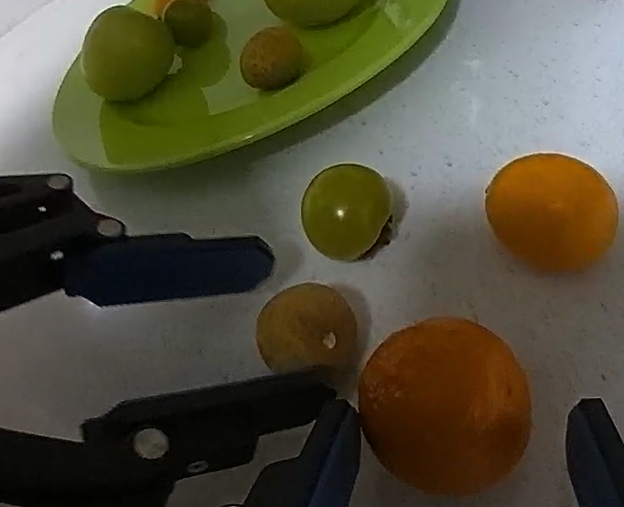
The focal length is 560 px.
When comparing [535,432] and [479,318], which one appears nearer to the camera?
[535,432]

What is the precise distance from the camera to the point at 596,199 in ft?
0.440

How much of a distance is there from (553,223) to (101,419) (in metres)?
0.119

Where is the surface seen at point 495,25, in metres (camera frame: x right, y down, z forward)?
(0.079, -0.105, 0.233)

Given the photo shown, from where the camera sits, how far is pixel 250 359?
0.173m

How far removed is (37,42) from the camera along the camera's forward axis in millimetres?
420

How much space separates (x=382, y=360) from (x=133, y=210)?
0.152m

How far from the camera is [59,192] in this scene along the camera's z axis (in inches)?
6.10

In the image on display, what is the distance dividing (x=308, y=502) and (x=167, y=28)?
0.799 feet

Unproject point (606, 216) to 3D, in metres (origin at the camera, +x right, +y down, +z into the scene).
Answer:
(0.077, -0.010, 0.134)

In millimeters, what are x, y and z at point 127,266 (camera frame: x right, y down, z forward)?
(-50, 3, 145)

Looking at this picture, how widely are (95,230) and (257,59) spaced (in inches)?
4.56

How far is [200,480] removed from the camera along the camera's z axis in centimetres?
15.5

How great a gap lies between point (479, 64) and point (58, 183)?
168 millimetres

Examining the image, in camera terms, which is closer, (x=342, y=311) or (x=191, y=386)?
(x=342, y=311)

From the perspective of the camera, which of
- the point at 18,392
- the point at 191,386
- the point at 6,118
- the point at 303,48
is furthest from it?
the point at 6,118

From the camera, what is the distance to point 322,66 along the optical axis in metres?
0.229

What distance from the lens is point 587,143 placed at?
0.178 m

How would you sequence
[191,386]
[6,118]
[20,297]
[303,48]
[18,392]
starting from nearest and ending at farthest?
[20,297], [191,386], [18,392], [303,48], [6,118]

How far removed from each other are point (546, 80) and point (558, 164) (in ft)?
0.265

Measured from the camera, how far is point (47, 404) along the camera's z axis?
192 mm

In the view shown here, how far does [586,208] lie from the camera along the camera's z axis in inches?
5.28

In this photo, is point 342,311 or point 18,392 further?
point 18,392
